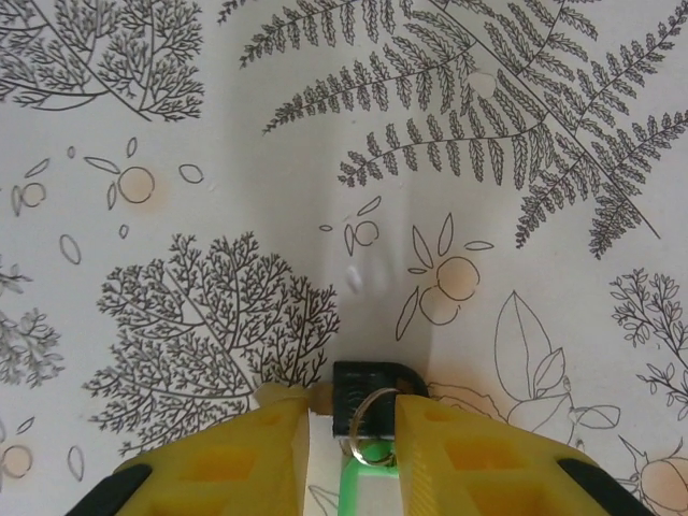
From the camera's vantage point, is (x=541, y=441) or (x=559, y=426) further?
(x=559, y=426)

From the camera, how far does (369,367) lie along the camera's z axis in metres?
0.098

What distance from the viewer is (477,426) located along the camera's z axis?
74mm

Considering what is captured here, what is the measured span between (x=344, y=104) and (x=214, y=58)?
0.035 meters

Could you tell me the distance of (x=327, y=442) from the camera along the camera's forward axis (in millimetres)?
99

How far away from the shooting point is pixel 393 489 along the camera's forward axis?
0.323ft

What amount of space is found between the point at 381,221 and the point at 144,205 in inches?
2.28

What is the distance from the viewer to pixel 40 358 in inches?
3.94

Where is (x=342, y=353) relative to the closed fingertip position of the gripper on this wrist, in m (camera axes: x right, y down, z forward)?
(-0.002, -0.013, 0.007)

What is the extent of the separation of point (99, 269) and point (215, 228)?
3.0 cm

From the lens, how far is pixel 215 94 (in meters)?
0.103

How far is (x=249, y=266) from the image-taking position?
10.1 cm

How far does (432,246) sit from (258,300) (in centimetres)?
4.4

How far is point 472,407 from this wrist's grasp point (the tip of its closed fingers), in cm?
2.9

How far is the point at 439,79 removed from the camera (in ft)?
0.339

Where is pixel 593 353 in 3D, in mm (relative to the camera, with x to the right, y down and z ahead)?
(59, 23, 100)

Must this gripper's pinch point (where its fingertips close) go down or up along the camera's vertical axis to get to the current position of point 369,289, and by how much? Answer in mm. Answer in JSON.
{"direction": "up", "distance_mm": 28}

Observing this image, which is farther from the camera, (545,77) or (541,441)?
(545,77)

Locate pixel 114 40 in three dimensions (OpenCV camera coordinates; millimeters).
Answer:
(-58, -55, 104)

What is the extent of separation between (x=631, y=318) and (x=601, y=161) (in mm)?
39

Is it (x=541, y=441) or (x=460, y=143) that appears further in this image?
(x=460, y=143)

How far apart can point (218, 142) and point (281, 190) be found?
0.064ft

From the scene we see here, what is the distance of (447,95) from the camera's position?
0.103 m

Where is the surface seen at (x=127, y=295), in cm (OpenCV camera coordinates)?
(-5.3, 0.9, 10.1)

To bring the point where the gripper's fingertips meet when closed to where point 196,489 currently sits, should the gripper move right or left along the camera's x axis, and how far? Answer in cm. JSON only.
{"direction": "left", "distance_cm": 2.2}
